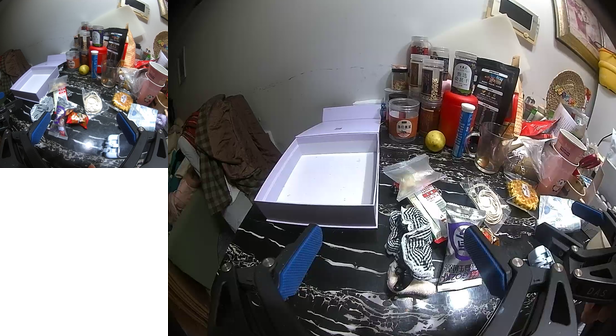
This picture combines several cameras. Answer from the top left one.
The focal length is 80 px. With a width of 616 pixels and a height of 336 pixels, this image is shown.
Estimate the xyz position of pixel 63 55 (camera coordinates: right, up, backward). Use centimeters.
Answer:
(-17.3, 24.2, -63.4)

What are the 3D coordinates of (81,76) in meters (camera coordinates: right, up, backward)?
(-0.012, 0.046, -0.448)

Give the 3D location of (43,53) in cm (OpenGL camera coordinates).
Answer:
(-45.0, 35.0, -76.0)

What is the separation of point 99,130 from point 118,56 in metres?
0.343

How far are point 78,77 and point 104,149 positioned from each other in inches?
14.34

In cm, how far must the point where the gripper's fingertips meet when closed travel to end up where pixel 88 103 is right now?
15.3

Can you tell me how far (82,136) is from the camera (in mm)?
198

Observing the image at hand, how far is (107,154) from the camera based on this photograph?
0.429ft

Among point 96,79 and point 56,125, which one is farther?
point 96,79

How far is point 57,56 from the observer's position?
25.15 inches

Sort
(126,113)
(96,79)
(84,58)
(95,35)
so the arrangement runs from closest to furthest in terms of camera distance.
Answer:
(126,113), (95,35), (96,79), (84,58)

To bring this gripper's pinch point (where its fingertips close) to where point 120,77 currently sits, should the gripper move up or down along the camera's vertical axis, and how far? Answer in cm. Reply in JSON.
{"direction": "up", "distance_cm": 6.9}

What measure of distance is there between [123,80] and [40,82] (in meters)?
0.428

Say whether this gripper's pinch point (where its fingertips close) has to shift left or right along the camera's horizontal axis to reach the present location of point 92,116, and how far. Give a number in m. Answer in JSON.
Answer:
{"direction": "right", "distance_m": 0.028}

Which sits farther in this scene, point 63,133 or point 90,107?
point 90,107

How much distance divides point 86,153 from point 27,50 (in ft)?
3.844

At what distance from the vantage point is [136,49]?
1.275ft

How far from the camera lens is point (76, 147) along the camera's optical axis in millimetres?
170

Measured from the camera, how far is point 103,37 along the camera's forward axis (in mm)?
433

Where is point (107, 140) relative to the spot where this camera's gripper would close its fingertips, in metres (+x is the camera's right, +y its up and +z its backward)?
(0.061, -0.106, -0.040)

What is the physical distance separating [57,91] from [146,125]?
1.120 feet

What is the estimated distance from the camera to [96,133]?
0.674ft

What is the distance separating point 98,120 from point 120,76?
0.642 feet

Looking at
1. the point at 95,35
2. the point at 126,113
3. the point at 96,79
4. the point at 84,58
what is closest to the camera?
the point at 126,113

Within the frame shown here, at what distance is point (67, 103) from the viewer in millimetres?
228

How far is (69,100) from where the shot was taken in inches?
12.32

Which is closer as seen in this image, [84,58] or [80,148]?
[80,148]
